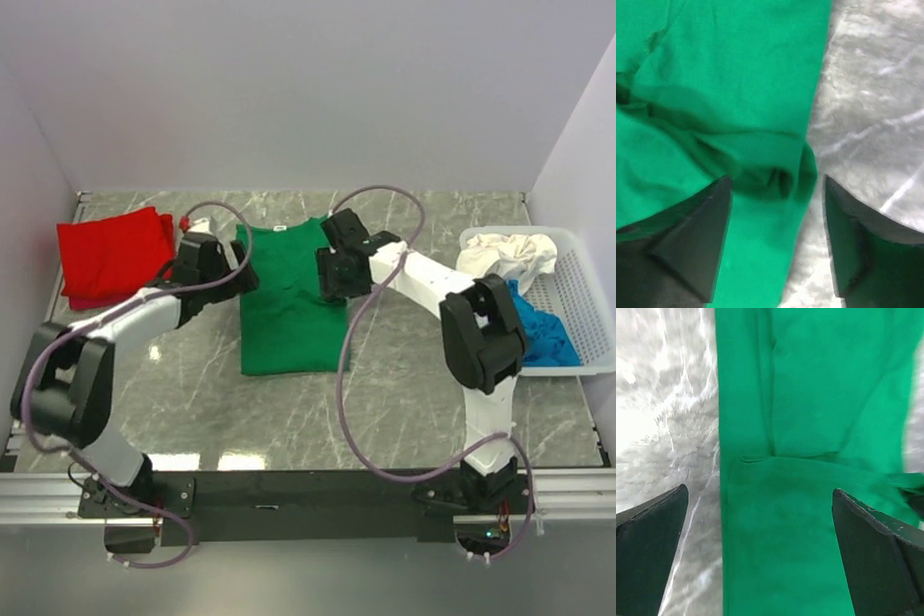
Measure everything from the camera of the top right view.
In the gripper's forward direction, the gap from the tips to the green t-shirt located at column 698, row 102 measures 0.05 meters.
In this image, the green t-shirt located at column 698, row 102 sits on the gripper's left.
